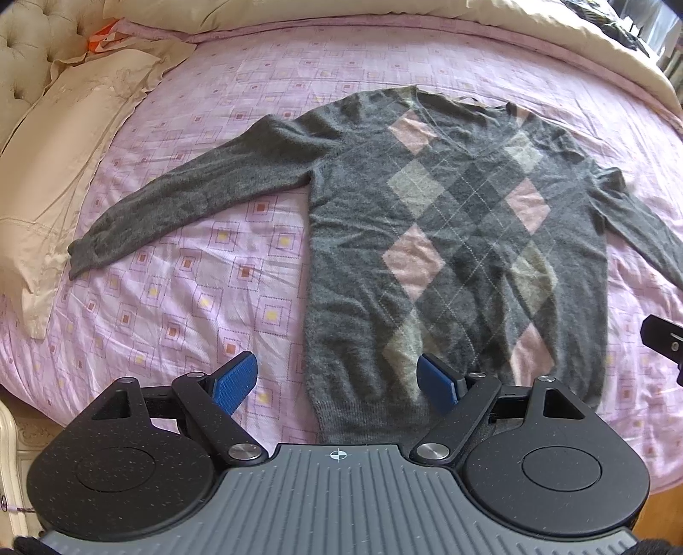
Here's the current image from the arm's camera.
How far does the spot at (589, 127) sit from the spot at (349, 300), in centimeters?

About 55.1 cm apart.

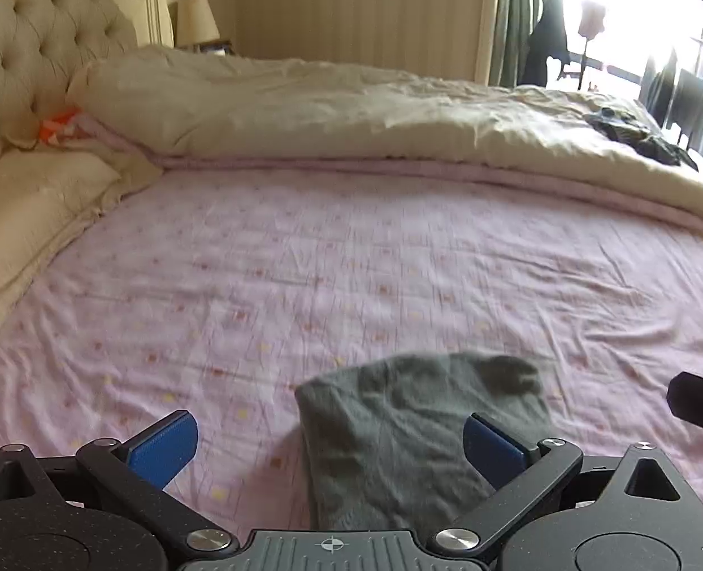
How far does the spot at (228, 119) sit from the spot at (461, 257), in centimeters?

About 56.0 cm apart.

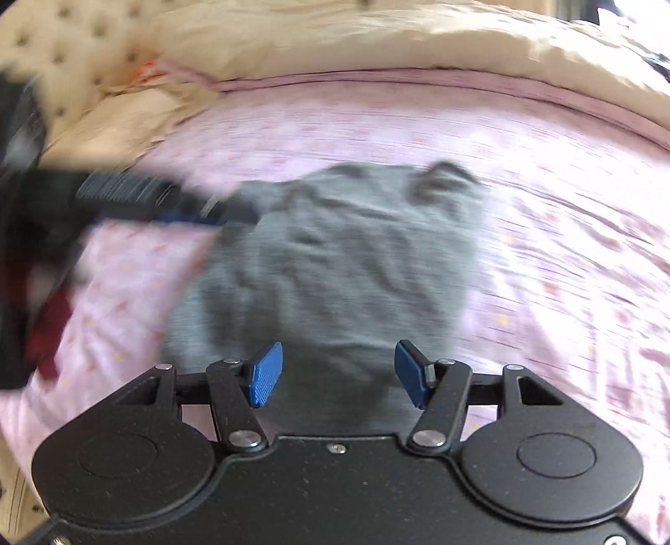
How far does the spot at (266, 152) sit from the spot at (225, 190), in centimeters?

About 8.4 cm apart.

